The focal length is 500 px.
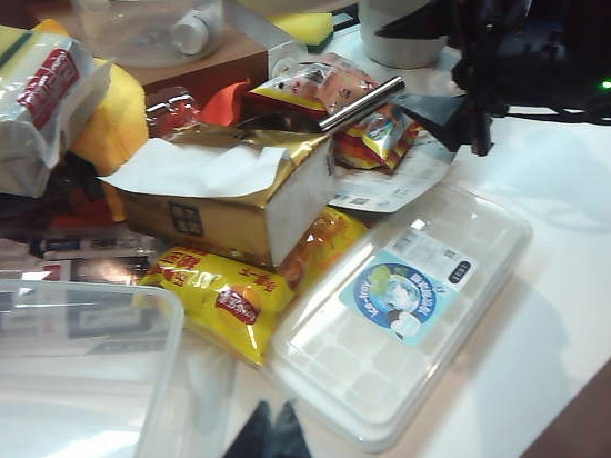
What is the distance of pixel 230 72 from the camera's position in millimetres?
530

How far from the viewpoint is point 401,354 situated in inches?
13.80

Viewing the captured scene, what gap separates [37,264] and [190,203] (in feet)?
0.56

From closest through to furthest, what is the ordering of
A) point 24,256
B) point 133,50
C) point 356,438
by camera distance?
point 356,438 → point 24,256 → point 133,50

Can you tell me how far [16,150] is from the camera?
33.0 cm

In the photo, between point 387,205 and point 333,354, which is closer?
point 333,354

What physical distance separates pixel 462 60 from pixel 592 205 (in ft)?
0.74

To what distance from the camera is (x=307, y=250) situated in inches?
15.30

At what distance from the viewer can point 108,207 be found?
445mm

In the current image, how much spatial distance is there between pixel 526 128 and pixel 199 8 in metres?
0.40

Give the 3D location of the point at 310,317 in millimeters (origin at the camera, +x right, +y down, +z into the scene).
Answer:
(4, 65, 371)

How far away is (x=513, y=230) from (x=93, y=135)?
35.8 centimetres

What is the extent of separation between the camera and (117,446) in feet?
1.13

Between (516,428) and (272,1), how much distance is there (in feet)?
2.21

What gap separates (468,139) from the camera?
45.1 centimetres

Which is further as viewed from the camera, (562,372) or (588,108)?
(562,372)

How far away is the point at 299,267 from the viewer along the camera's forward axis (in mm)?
376

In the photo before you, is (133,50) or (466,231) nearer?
(466,231)

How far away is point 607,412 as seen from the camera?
1154 millimetres

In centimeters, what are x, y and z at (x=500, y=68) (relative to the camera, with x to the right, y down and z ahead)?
(14.7, -12.1, 37.3)

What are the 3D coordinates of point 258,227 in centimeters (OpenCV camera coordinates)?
(-3.1, -0.1, 33.1)

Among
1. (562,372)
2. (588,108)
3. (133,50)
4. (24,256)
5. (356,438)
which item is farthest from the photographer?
(133,50)

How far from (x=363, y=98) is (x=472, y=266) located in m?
0.20
